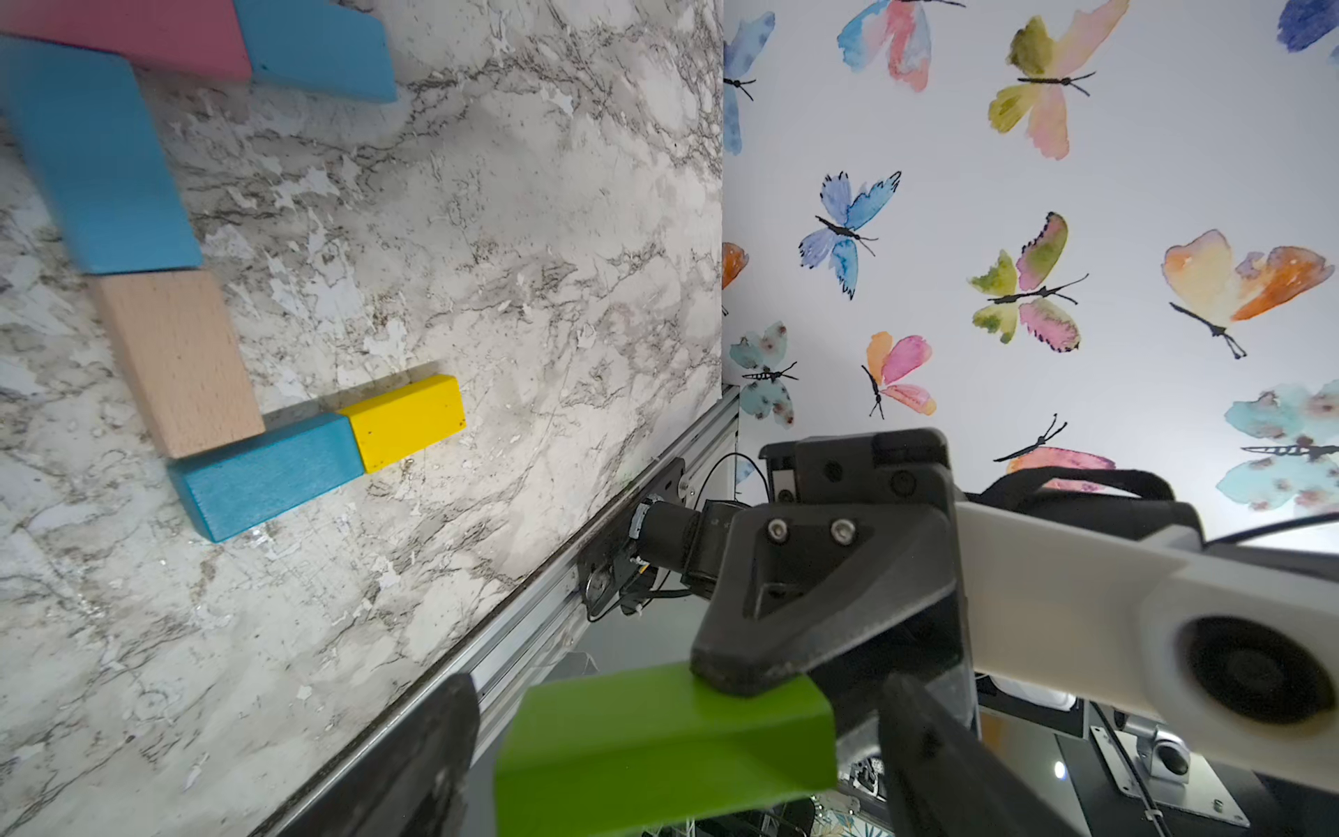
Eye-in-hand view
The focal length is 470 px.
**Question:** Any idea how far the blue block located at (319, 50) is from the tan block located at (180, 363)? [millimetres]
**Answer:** ~128 millimetres

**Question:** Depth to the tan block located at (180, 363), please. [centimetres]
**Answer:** Around 16.8 centimetres.

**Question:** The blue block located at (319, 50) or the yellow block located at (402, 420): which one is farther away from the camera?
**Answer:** I think the yellow block.

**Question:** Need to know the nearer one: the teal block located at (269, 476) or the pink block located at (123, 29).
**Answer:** Closer: the pink block

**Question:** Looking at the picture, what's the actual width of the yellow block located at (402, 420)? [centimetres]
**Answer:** Approximately 3.3 centimetres.

